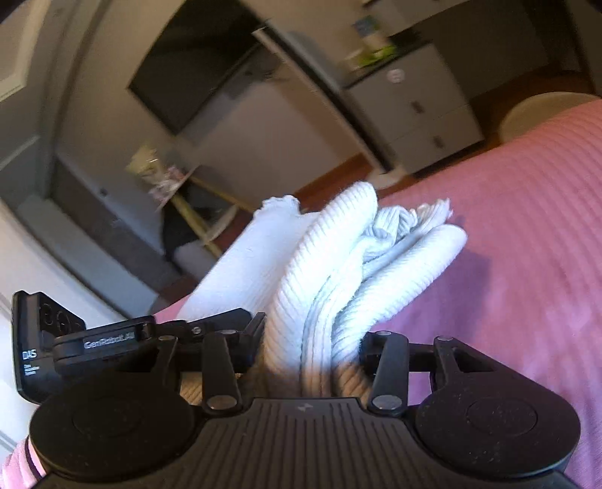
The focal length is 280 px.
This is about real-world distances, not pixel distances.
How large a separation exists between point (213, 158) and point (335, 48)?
112.2 cm

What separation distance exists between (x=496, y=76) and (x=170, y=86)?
1902mm

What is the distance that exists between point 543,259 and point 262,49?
165.6 cm

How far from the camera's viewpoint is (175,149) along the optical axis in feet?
5.899

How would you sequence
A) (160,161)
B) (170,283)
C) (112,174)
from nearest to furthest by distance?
(160,161)
(112,174)
(170,283)

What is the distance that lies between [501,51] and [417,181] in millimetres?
914

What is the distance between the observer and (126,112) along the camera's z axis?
1556mm

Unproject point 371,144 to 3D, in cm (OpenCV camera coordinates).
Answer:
(32.3, -55.2, 130.3)

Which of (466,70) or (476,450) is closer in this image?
(476,450)

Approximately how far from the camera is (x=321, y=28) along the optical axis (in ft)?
3.479

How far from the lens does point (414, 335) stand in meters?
0.177

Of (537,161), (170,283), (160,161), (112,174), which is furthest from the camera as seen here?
(170,283)

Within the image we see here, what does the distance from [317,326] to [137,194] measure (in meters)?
2.562

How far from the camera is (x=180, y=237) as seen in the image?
1976mm

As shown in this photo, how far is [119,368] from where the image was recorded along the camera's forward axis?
6.4cm

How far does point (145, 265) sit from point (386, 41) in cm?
302.7

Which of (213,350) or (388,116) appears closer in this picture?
(213,350)

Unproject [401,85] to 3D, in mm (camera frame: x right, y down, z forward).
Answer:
(367, -653, 897)

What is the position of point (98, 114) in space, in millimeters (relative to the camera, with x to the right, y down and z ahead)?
(-1637, -1108, 1553)

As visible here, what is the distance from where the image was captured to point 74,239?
7.984ft

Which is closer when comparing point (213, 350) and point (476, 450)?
point (476, 450)

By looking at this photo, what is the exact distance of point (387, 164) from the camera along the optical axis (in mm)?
1367

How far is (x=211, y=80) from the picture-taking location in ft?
4.423
